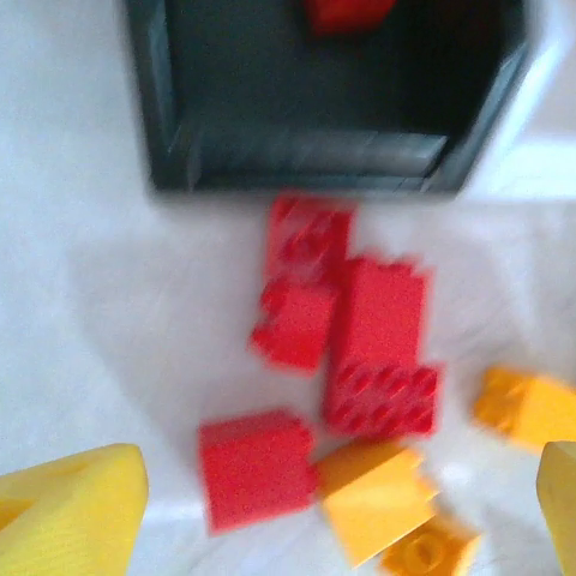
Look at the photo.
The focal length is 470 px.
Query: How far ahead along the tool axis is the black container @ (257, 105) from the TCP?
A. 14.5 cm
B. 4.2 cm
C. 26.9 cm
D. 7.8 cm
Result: A.
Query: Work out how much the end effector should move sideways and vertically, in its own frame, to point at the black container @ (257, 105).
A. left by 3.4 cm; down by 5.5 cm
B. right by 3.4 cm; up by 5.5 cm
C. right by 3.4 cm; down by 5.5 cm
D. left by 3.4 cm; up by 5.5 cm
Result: D.
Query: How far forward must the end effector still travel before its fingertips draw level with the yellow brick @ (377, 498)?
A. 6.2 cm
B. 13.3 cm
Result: A.
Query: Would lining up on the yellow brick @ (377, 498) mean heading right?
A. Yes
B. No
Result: A.
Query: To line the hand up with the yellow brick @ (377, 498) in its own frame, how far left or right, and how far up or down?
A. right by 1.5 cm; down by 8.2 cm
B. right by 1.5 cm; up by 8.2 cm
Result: A.
